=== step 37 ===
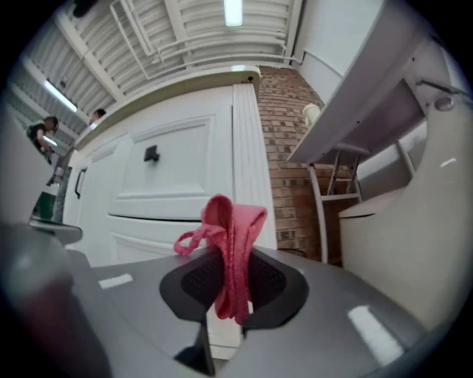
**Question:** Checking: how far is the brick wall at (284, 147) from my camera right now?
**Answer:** approximately 71.7 centimeters

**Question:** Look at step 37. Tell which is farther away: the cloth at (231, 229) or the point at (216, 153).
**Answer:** the point at (216, 153)

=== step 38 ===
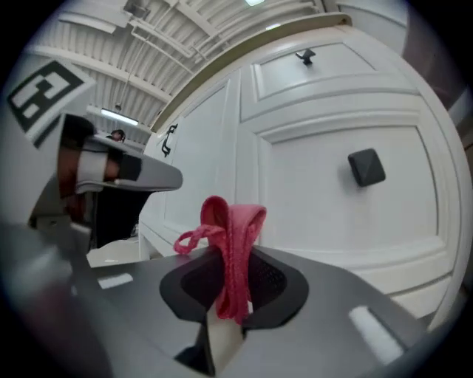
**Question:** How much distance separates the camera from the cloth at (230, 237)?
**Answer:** approximately 9.2 centimeters

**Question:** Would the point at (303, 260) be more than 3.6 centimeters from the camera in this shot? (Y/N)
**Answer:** Y

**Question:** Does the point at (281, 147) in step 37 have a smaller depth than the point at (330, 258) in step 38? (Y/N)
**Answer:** N

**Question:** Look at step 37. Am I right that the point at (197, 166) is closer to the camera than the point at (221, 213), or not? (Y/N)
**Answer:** N

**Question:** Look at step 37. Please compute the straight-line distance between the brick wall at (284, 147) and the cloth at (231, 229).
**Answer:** approximately 77.5 centimeters

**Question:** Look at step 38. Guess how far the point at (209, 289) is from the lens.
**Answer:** approximately 6.8 centimeters

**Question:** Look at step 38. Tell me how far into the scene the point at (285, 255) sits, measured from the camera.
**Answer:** approximately 7.6 centimeters

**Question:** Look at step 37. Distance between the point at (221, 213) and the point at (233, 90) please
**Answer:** approximately 28.1 centimeters

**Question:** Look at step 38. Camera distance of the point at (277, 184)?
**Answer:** approximately 11.4 centimeters

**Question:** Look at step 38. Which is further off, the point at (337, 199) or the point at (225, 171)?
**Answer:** the point at (225, 171)

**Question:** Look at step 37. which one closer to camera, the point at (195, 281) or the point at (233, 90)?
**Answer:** the point at (195, 281)

